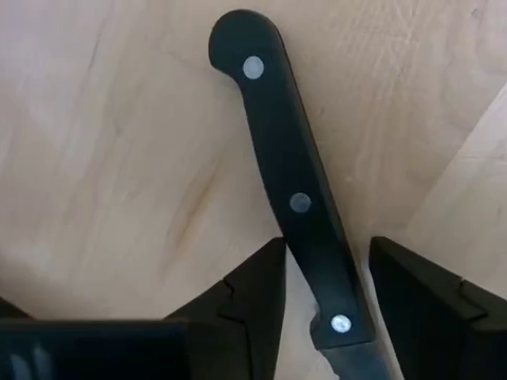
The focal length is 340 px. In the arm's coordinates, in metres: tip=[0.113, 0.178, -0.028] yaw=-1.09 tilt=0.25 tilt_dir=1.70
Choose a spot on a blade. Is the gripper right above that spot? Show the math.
Blade: pixel (355, 360)
Where the gripper would land: (327, 250)
Offset right in the image ≈ 0.011 m
Offset up in the image ≈ -0.019 m
Image right, in the arm's axes = (cos(yaw), sin(yaw)) = (cos(-1.09), sin(-1.09)) = (0.462, -0.887)
Image up, in the arm's axes = (-sin(yaw), cos(yaw)) = (0.887, 0.462)
Move = offset right × image right + offset up × image up = 0.011 × (0.462, -0.887) + (-0.019) × (0.887, 0.462) = (-0.012, -0.019) m
Goal = tip + move = (0.113, 0.178) + (-0.012, -0.019) = (0.101, 0.159) m
Distance to move = √((-0.012)² + (-0.019)²) = 0.022 m
Lined up (within 0.02 m)? 0.022 ≥ 0.02, so no
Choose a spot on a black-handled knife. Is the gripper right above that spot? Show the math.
Black-handled knife: pixel (247, 54)
Where the gripper would land: (327, 250)
Offset right in the image ≈ -0.015 m
Offset up in the image ≈ 0.056 m
Image right, in the arm's axes = (cos(yaw), sin(yaw)) = (cos(-1.09), sin(-1.09)) = (0.462, -0.887)
Image up, in the arm's axes = (-sin(yaw), cos(yaw)) = (0.887, 0.462)
Move = offset right × image right + offset up × image up = -0.015 × (0.462, -0.887) + 0.056 × (0.887, 0.462) = (0.043, 0.039) m
Goal = tip + move = (0.113, 0.178) + (0.043, 0.039) = (0.156, 0.217) m
Distance to move = √(0.043² + 0.039²) = 0.058 m
Lined up (within 0.02 m)? 0.058 ≥ 0.02, so no
